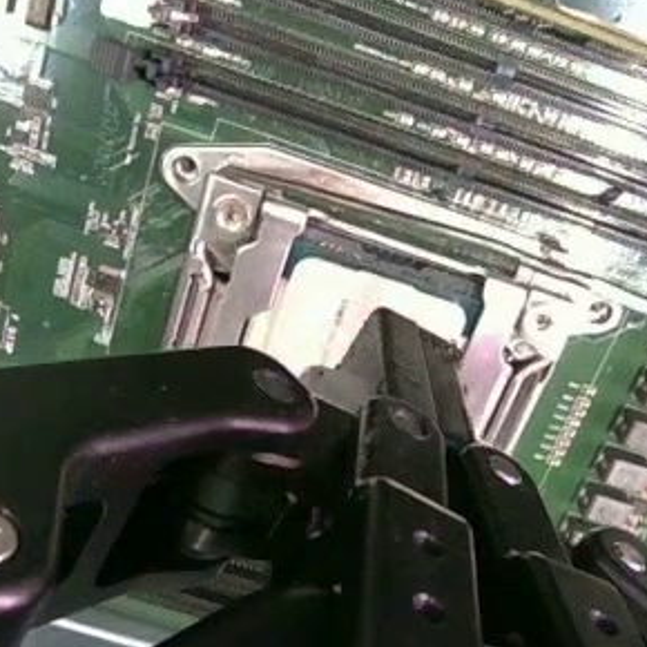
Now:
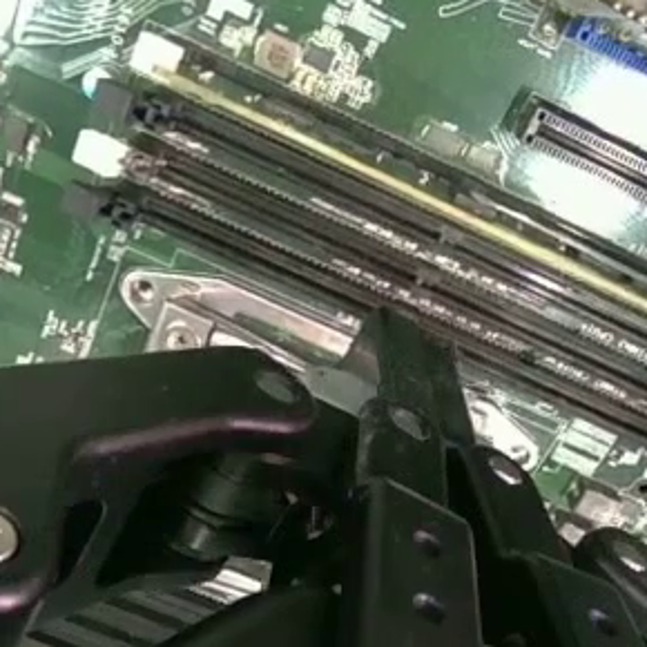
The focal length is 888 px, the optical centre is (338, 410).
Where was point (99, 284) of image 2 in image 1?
[139, 167]
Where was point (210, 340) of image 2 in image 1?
[261, 213]
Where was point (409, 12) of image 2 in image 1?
out of view
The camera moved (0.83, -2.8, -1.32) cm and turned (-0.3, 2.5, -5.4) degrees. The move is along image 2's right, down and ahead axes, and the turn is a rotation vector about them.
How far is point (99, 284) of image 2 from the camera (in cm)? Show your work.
In image 1: (139, 167)
Lens distortion: small
Corrected for the turn = (139, 167) rotated by (0.3, -2.5, 5.4) degrees = (122, 140)
Disparity in y = 140 - 284 = -144 px
Pixels from centre = 140 - 410 = -270 px
Depth = (focal length × move down - pixels from centre × move ahead) / disparity = (888 × (-2.8) - (-270) × (-1.32)) / (-144) = (-2486.4 - 356.4) / (-144) = -2842.8 / (-144) = 19.7 cm
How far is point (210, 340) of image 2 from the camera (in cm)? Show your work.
In image 1: (261, 213)
Lens distortion: small
Corrected for the turn = (261, 213) rotated by (0.3, -2.5, 5.4) degrees = (241, 199)
Disparity in y = 199 - 340 = -141 px
Pixels from centre = 199 - 410 = -211 px
Depth = (focal length × move down - pixels from centre × move ahead) / disparity = (888 × (-2.8) - (-211) × (-1.32)) / (-141) = (-2486.4 - 278.52) / (-141) = -2764.92 / (-141) = 19.6 cm
